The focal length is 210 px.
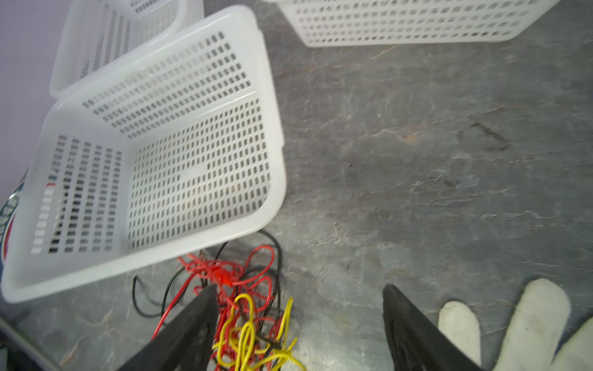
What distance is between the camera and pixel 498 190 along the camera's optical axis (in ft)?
0.710

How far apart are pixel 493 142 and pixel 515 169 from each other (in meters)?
0.034

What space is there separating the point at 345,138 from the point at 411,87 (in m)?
0.105

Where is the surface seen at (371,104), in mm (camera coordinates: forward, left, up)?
(284, -98, 95)

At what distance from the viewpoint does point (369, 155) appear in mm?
264

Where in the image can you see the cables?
(224, 275)

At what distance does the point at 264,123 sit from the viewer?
7.64 inches

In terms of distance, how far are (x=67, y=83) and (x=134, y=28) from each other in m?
0.247

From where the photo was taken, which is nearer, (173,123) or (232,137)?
(232,137)

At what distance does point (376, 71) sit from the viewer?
29.7cm

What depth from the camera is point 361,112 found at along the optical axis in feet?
0.935

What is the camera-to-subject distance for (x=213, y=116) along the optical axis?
351 millimetres

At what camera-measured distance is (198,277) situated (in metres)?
0.275

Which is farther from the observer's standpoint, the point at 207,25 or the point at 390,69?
the point at 390,69

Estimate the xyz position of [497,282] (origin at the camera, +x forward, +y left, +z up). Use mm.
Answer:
(196, -186, -92)

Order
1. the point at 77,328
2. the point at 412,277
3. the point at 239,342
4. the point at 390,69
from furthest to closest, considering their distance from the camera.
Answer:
1. the point at 77,328
2. the point at 390,69
3. the point at 412,277
4. the point at 239,342

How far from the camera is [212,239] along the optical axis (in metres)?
0.173

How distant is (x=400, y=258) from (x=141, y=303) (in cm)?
35.1
